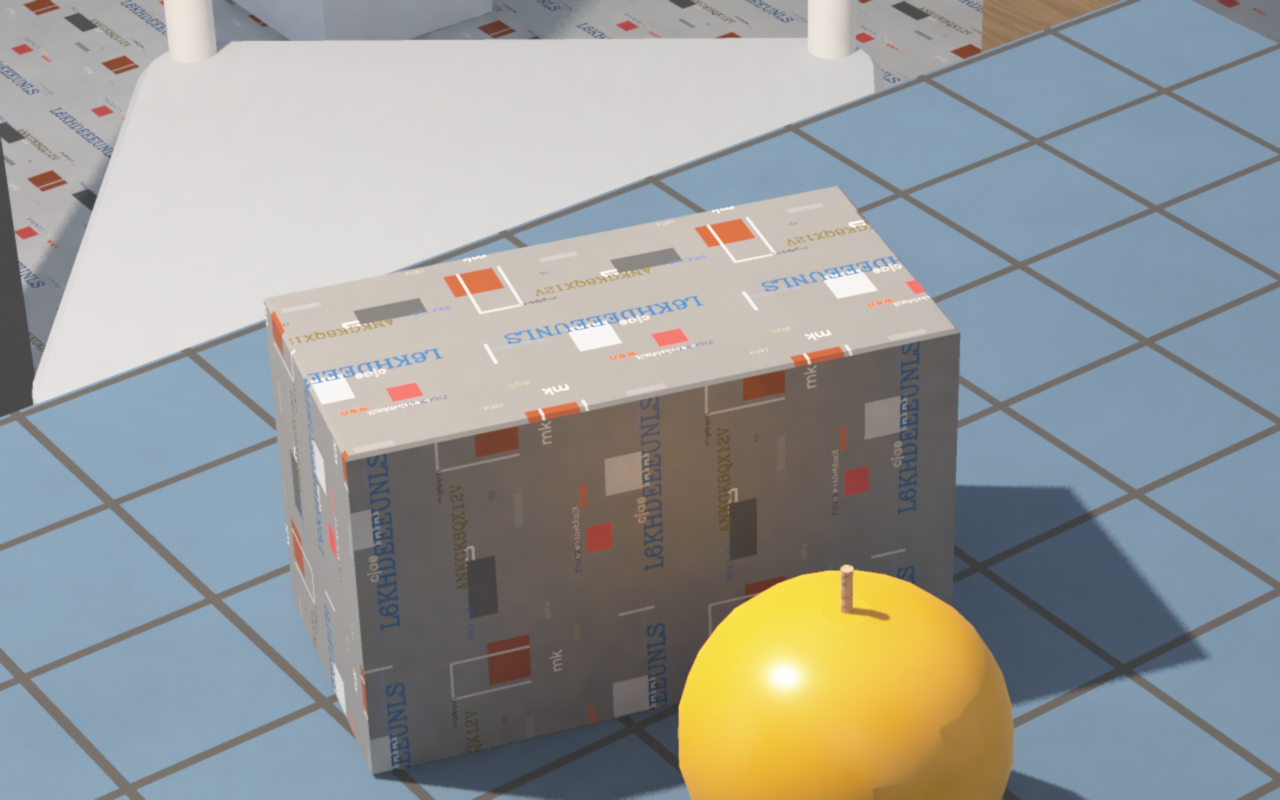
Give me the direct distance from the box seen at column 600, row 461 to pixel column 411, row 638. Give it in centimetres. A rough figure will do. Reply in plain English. Straight-line distance, the box seen at column 600, row 461 to pixel column 411, row 638: 6 centimeters.
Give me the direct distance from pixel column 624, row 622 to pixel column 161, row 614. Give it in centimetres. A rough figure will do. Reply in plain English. Straight-line distance, pixel column 624, row 622 to pixel column 161, row 614: 12 centimeters.
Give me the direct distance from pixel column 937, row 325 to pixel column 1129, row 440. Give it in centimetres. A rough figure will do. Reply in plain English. Straight-line distance, pixel column 937, row 325 to pixel column 1129, row 440: 13 centimeters.
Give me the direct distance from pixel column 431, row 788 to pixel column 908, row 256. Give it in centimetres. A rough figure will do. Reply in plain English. Straight-line distance, pixel column 431, row 788 to pixel column 908, row 256: 25 centimeters.
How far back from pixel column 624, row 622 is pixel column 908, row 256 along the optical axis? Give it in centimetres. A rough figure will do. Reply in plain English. With pixel column 624, row 622 set to zero depth, pixel column 908, row 256 sits at 18 centimeters.
